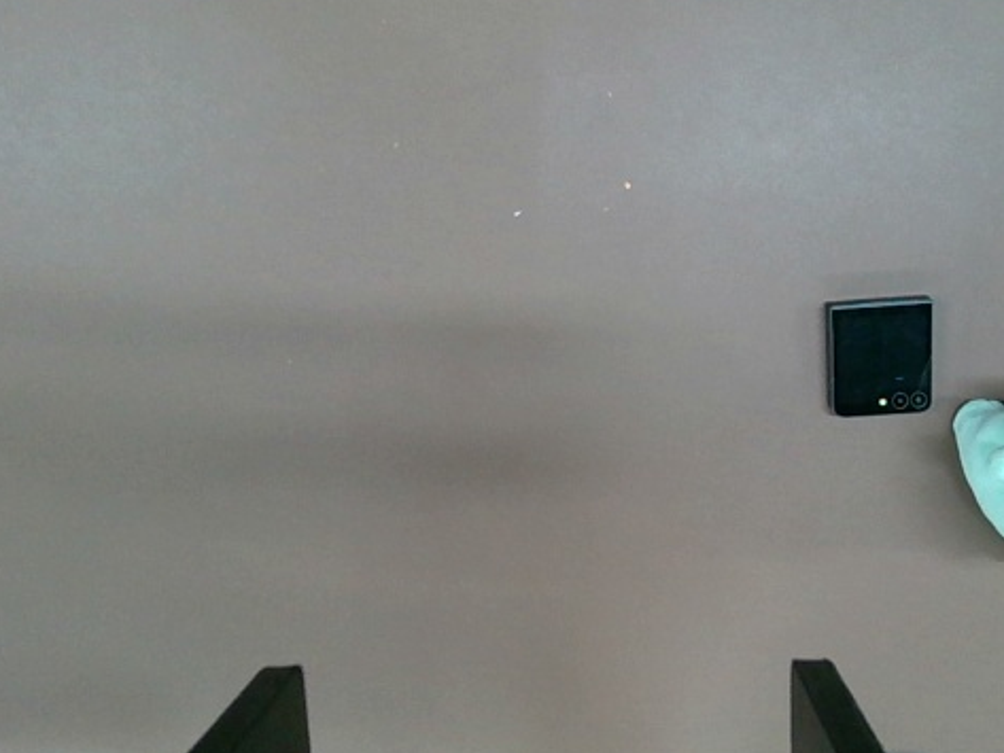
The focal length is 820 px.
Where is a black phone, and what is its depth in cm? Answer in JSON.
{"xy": [879, 338], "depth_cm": 58.1}
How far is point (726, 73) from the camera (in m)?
0.559
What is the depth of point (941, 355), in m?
0.591
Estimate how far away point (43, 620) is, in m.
0.676
